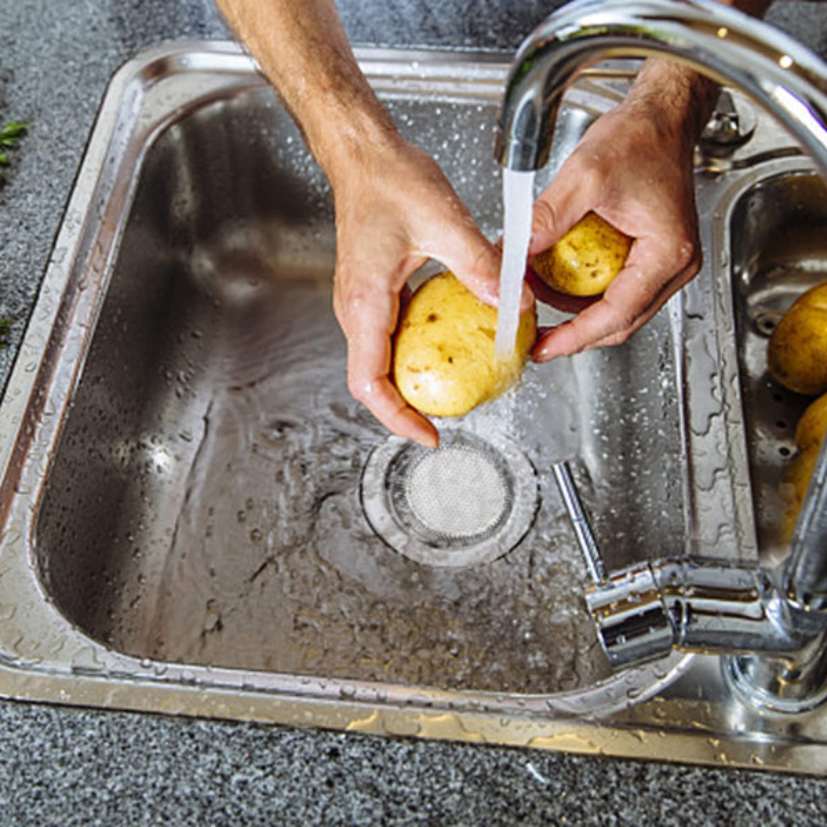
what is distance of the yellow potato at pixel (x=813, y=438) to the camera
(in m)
roughly 1.049 meters
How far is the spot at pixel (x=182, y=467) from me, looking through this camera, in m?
roughly 1.112 meters
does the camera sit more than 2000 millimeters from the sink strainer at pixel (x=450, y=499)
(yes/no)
no
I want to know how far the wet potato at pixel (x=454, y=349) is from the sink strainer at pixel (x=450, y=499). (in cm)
roughly 19.3 centimeters
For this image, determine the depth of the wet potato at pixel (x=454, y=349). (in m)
roughly 0.953 meters
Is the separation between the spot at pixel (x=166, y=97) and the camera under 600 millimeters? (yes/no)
no
